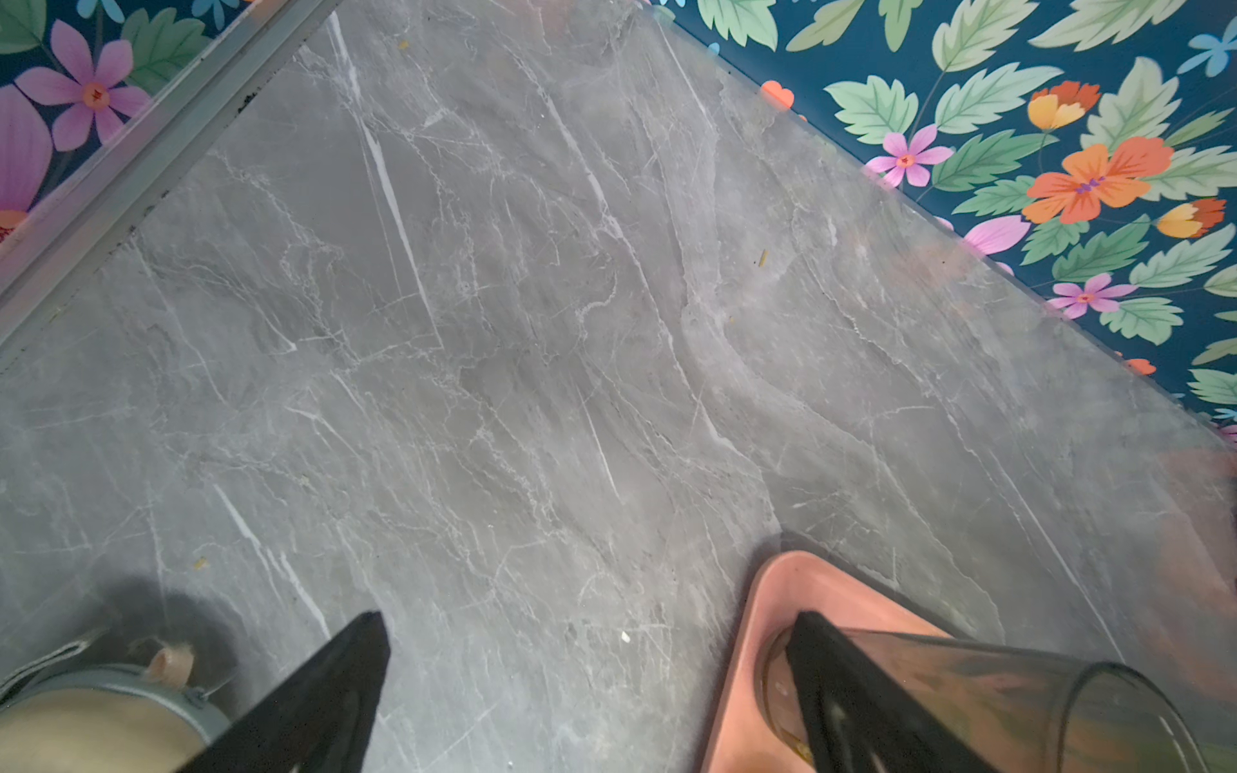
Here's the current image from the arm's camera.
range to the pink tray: 26.3 cm
